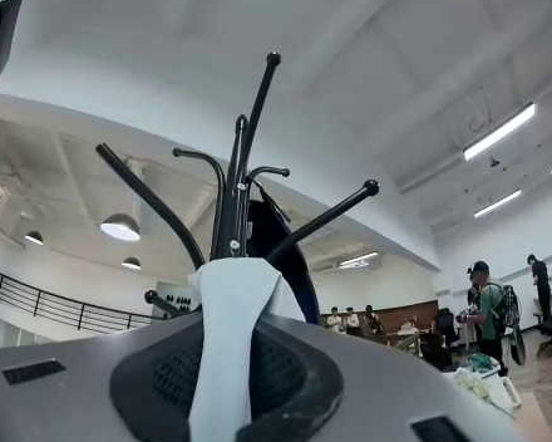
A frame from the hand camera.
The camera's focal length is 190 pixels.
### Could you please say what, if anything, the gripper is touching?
The gripper appears to be touching a piece of white fabric.

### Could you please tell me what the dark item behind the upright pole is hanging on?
The black coat rack

### how far away is the rack located at (235,182) from the ball-tipped prong located at (373,187)
[millimetres]
188 mm.

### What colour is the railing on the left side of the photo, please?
The railing is black.

### I need to know which is nearer the camera, the rack located at (235,182) or the spot at (310,182).
The rack located at (235,182).

